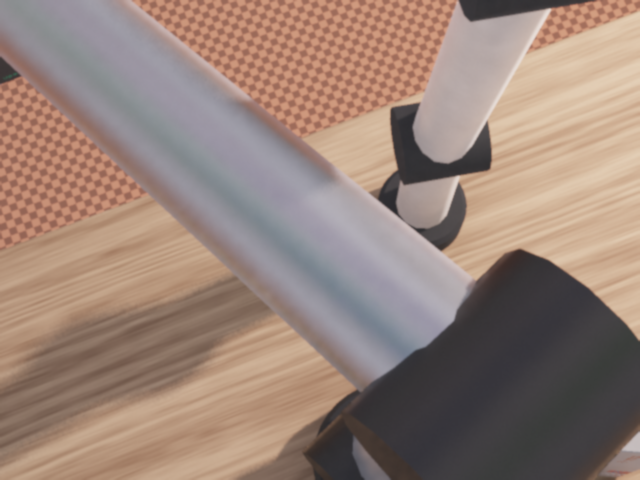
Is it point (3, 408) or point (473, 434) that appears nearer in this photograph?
point (473, 434)

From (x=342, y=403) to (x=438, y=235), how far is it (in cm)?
16.1

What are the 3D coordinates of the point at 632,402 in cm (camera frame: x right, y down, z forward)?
(12.8, 6.6, 50.1)

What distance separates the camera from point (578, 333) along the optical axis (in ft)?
1.616

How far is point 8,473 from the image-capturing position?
99.9 centimetres

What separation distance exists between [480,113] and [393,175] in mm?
300

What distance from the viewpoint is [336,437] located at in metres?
0.873

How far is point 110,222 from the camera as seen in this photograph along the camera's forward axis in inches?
41.63

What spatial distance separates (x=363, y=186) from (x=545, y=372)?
589mm

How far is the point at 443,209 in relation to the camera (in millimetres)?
982

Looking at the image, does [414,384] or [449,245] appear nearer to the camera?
[414,384]

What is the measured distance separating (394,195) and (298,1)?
3.923ft

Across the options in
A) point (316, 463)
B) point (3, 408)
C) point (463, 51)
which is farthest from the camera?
point (3, 408)

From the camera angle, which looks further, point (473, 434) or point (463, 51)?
point (463, 51)

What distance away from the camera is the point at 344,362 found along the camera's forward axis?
544mm

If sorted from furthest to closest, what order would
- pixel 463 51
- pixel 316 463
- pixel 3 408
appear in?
pixel 3 408
pixel 316 463
pixel 463 51

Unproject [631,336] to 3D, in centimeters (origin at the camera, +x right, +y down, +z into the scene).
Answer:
(12.6, 3.9, 49.5)

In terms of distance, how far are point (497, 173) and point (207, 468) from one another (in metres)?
0.355

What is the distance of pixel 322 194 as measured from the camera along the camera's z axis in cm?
56.6

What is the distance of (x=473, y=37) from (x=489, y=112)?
0.150 m

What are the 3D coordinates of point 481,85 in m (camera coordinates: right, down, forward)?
(0.089, -0.085, 0.675)

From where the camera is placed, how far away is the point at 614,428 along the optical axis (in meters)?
0.501

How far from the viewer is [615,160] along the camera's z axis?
1.073m
